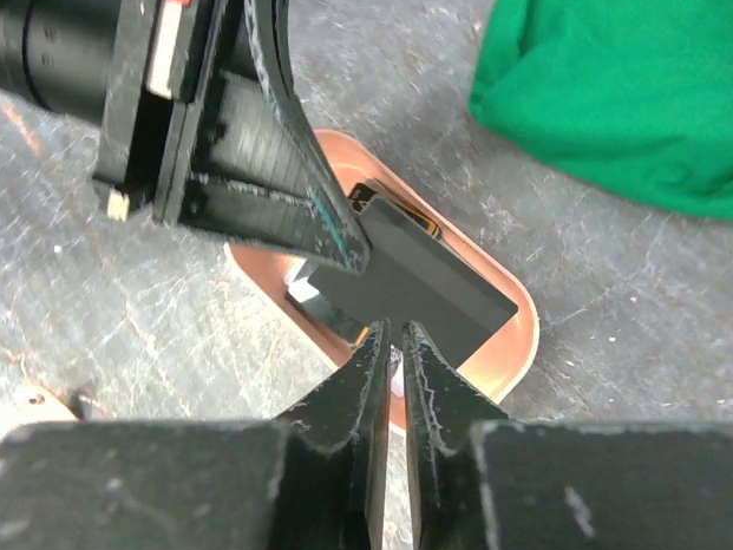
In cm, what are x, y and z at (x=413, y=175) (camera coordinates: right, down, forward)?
(3.1, -6.4, 32.5)

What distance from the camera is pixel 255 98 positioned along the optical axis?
19.1cm

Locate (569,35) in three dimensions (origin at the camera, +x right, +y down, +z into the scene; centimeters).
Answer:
(11.7, -13.8, 28.6)

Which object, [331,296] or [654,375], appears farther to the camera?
[654,375]

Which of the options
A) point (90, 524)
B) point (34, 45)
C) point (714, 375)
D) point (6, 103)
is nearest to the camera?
point (90, 524)

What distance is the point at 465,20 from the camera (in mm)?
332

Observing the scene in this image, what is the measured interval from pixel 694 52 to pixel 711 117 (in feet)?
0.161

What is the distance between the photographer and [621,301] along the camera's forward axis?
28.2 centimetres

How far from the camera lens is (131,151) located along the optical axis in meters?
0.179

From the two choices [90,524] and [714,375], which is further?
[714,375]

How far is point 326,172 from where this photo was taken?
205 mm

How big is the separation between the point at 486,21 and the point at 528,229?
14.2cm

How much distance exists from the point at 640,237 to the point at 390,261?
0.158m

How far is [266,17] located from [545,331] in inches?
8.52

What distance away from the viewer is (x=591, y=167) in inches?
10.99

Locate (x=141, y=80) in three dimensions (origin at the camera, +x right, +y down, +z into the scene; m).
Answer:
(-0.072, -0.063, 0.169)

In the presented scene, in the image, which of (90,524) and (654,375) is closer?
(90,524)

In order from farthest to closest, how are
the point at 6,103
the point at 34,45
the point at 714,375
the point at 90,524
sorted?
the point at 6,103 > the point at 714,375 > the point at 34,45 > the point at 90,524

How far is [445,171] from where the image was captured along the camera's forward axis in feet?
1.049

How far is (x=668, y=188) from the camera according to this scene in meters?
0.263

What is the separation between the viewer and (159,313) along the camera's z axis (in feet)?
1.168

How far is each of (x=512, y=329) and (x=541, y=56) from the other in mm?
156

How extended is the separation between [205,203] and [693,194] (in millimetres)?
245
